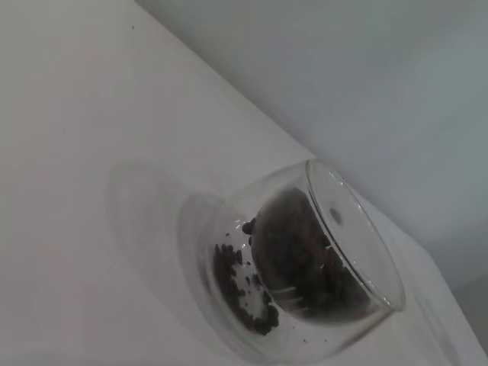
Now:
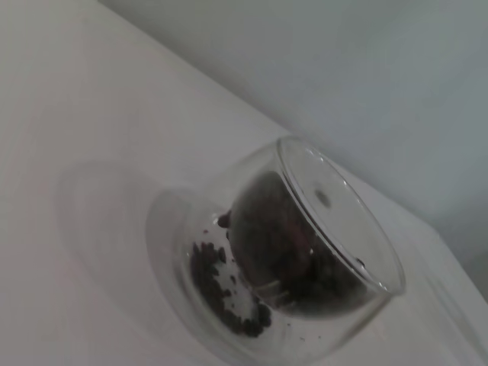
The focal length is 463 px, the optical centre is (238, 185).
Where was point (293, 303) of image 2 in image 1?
[306, 308]
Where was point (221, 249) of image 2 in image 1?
[239, 252]
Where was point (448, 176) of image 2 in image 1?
[447, 203]
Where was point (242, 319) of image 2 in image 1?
[254, 318]
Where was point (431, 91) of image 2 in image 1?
[440, 122]
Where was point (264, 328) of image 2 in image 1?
[272, 327]
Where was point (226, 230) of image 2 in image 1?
[249, 237]
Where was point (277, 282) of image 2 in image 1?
[293, 288]
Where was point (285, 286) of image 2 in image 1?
[300, 292]
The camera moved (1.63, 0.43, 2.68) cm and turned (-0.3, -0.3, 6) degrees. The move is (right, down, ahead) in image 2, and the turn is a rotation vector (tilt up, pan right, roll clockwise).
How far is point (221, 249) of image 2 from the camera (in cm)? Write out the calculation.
Match in image 1: (239, 252)
Lens distortion: small
Without the rotation = (239, 252) rotated by (0.3, 0.3, -6) degrees = (248, 249)
Disparity in x = 248 - 221 = 27 px
Pixels from centre = 248 - 238 = 10 px
Depth = (focal length * move right - pixels from centre * move ahead) / disparity = (463 * 1.63 - 10 * 2.68) / 27 = (754.69 - 26.8) / 27 = 727.89 / 27 = 27.0 cm
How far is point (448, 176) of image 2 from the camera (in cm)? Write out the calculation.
Match in image 1: (447, 203)
Lens distortion: small
Without the rotation = (447, 203) rotated by (0.3, 0.3, -6) degrees = (451, 178)
Disparity in x = 451 - 448 = 3 px, too small to triangulate
Depth ~ 76.7 cm
